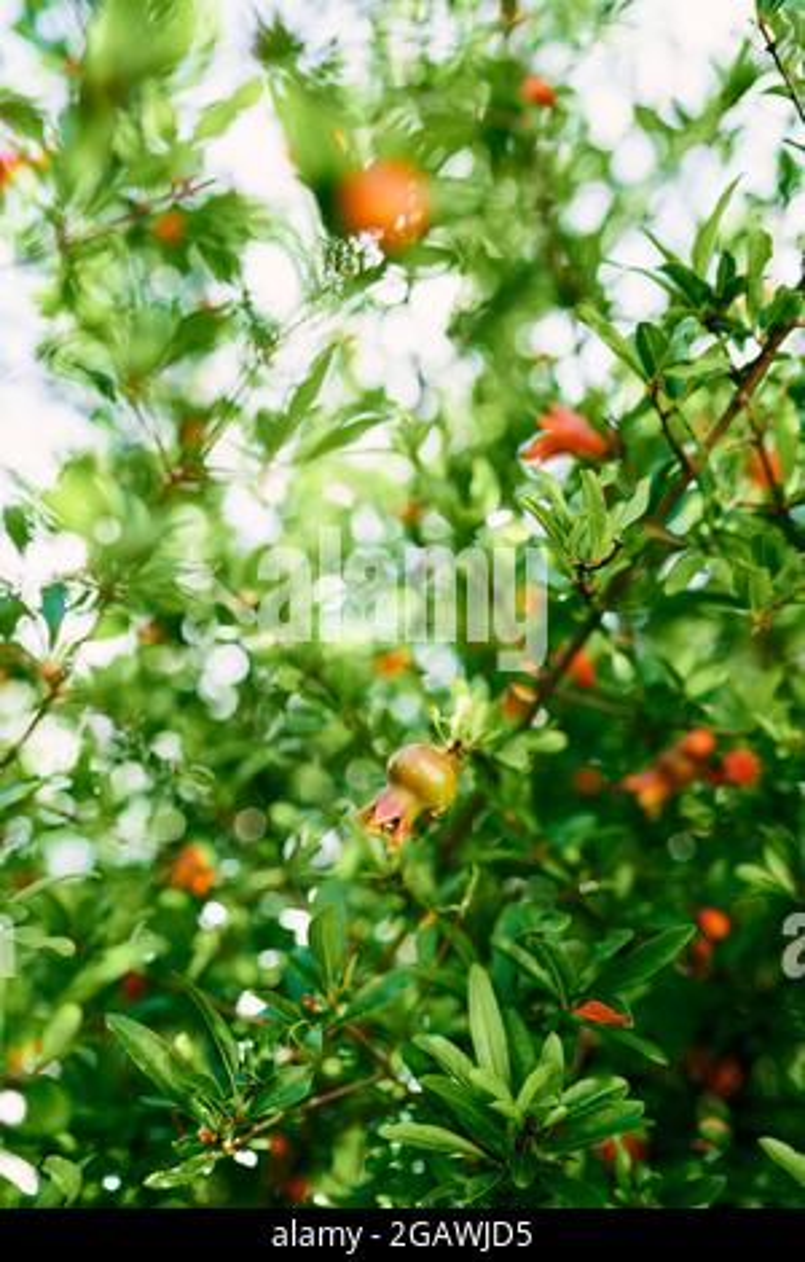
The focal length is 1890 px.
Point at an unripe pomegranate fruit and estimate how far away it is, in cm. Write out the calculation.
Pixel: (411, 790)
Opposite edges: (377, 831), (449, 750)
Span in the image = sqrt((449 - 377)**2 + (831 - 750)**2) = 108 px
True span ~ 4.3 cm
Depth = focal length * true span / span in the image = 1890 * 4.3 / 108 = 75.2 cm
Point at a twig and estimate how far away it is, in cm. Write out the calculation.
Pixel: (135, 213)
Opposite edges: (63, 245), (213, 181)
Span in the image = sqrt((213 - 63)**2 + (245 - 181)**2) = 163 px
True span ~ 6.9 cm
Depth = focal length * true span / span in the image = 1890 * 6.9 / 163 = 80.0 cm
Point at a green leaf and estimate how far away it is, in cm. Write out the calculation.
Pixel: (487, 1027)
Opposite edges: (473, 965), (508, 1086)
Span in the image = sqrt((508 - 473)**2 + (1086 - 965)**2) = 126 px
True span ~ 4.5 cm
Depth = focal length * true span / span in the image = 1890 * 4.5 / 126 = 67.5 cm
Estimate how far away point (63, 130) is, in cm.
76.2
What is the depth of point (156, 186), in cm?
79.7
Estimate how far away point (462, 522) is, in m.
0.89
